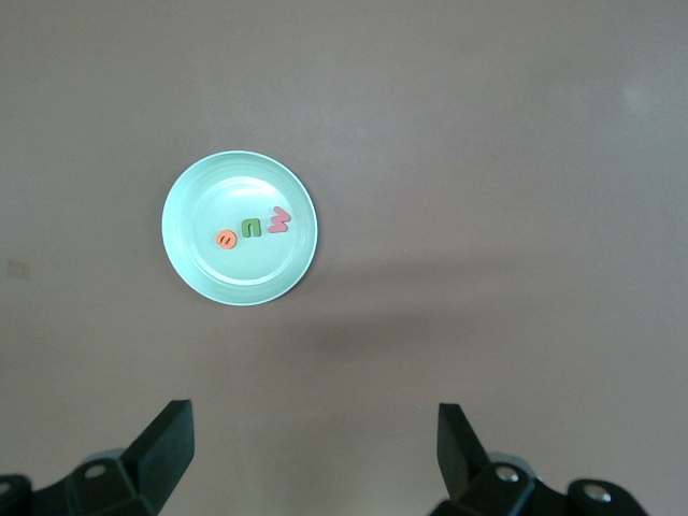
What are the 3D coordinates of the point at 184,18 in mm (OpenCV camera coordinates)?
(-203, -301, 514)

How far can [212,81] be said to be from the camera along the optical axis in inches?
20.72

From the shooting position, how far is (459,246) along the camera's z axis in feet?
1.836

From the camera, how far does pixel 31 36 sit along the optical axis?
1.695ft

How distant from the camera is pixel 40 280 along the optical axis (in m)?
0.565

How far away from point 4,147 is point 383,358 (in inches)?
22.58

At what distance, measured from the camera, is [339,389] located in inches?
23.15

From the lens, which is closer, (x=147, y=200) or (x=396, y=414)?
(x=147, y=200)

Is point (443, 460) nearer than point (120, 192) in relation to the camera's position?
Yes

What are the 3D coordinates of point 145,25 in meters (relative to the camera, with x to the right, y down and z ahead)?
(-0.252, -0.293, 0.515)

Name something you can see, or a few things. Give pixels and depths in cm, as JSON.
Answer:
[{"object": "green plate", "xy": [203, 210], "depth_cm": 54.7}]

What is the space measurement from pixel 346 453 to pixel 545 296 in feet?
1.179

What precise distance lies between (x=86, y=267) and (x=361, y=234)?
14.86 inches

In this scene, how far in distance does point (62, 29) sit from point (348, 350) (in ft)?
1.810

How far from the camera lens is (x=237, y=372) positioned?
1.918ft

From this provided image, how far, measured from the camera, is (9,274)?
564 millimetres

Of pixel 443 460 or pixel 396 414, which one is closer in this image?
pixel 443 460

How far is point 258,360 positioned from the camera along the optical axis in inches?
22.91
